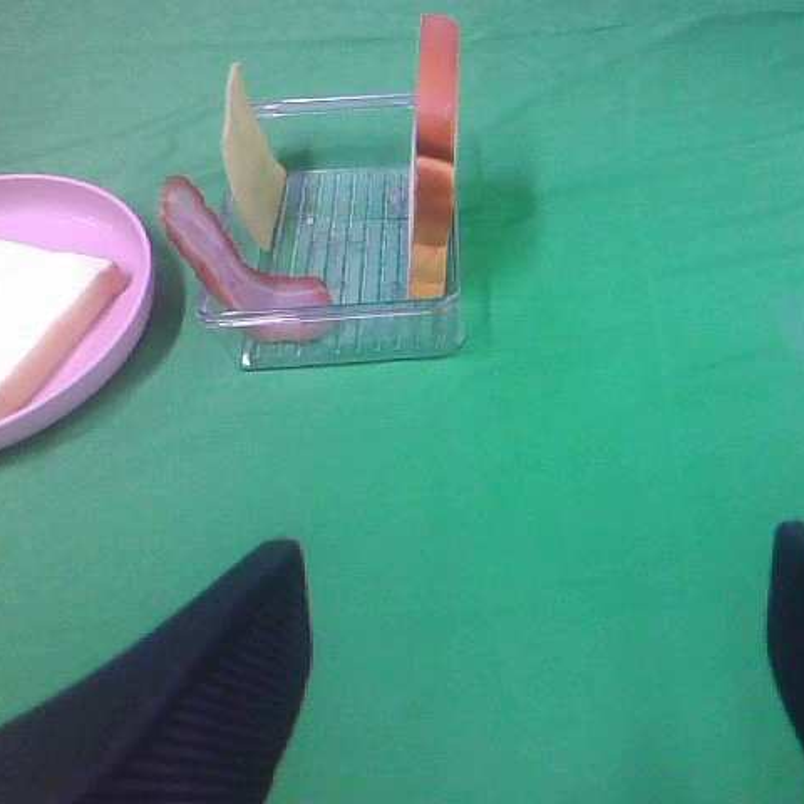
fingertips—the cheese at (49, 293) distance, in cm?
about 43.6 cm
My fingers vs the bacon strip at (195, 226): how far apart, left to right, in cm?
left 16.1 cm
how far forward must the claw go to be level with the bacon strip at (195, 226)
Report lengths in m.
about 0.325 m
